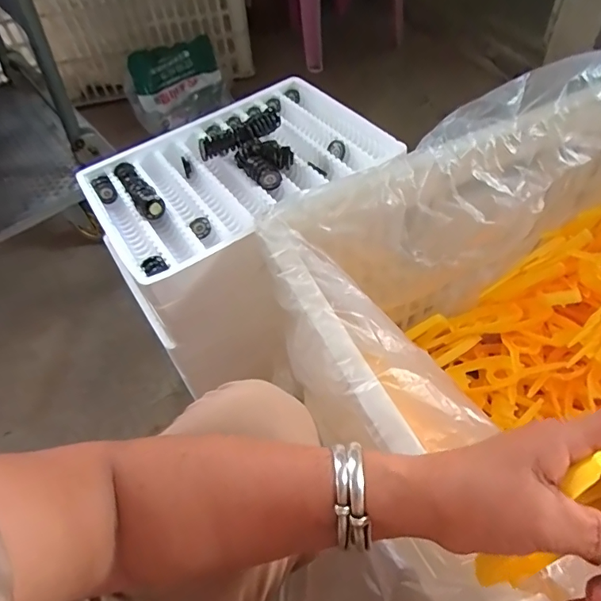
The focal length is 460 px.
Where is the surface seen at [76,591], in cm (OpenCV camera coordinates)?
(-12.5, 16.3, 26.0)

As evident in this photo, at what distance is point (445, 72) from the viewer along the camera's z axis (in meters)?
1.410

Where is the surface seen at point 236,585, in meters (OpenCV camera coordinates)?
(-0.043, 0.192, 0.313)

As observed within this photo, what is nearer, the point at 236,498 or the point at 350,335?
the point at 236,498

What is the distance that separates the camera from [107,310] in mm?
972

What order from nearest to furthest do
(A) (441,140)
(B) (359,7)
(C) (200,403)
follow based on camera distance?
(C) (200,403) < (A) (441,140) < (B) (359,7)

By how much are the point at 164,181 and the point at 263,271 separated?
0.602ft

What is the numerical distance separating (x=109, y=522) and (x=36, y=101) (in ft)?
3.986

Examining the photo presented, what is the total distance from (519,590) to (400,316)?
19.27 inches

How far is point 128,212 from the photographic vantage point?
1.846 feet

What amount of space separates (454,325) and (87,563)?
0.641m

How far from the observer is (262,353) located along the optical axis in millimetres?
613

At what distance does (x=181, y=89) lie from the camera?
4.117 feet

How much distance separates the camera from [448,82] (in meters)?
1.422

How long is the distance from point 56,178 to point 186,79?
500 mm

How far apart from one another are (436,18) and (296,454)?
146.5 centimetres

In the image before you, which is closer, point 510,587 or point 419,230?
point 510,587

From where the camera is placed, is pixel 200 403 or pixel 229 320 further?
pixel 229 320

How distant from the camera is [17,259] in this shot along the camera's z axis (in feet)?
3.482

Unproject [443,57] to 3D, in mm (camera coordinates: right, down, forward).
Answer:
(431, -731, 1395)

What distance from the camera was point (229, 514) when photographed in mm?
255

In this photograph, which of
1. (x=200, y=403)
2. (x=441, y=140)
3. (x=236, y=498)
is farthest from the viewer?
(x=441, y=140)

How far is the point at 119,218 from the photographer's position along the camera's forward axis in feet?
1.914
